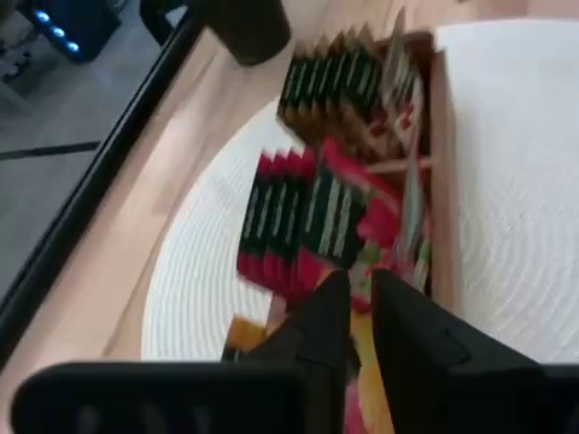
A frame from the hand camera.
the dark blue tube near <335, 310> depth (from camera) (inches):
can't see any dark blue tube
